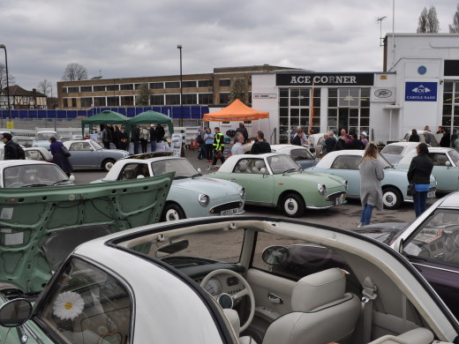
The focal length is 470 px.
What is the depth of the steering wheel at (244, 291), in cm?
274.6
